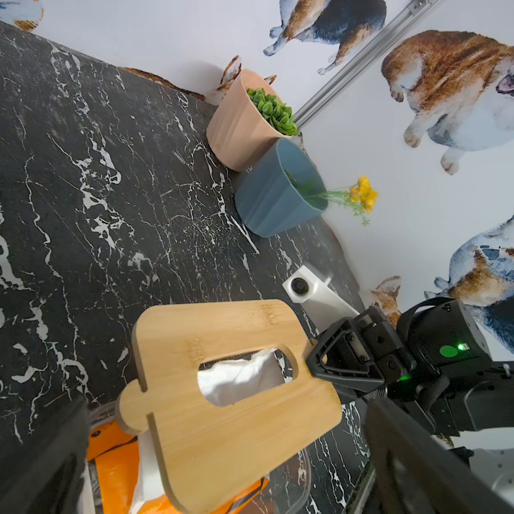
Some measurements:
(1) From the tips of the fingers, how far forward along the approach axis is the wooden lid at (x=230, y=427)?
Solution: Around 4.9 cm
(2) how far to strafe and how far to raise or lower to aim at the wooden lid at (x=230, y=427)
Solution: Left 0.1 cm, down 8.1 cm
